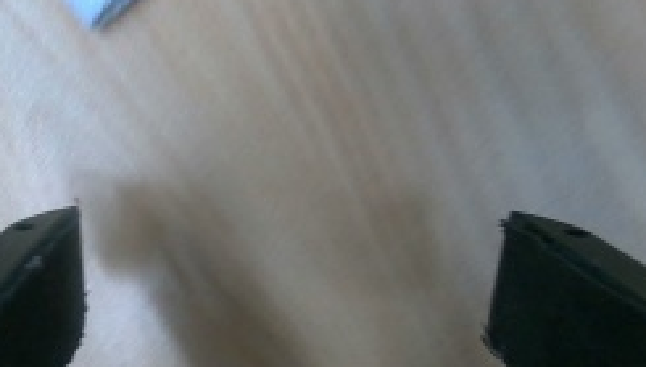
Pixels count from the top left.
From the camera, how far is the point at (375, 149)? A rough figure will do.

12cm from the camera.

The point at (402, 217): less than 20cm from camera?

Yes

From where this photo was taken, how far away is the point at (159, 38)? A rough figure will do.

It's about 11cm away.

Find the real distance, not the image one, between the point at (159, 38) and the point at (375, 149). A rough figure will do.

~5cm

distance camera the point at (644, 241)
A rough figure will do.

Close to 13cm.

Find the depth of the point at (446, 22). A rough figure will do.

Its depth is about 12cm.

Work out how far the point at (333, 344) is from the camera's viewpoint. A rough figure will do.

12cm or so.

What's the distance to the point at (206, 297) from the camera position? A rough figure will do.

Depth: 12cm.

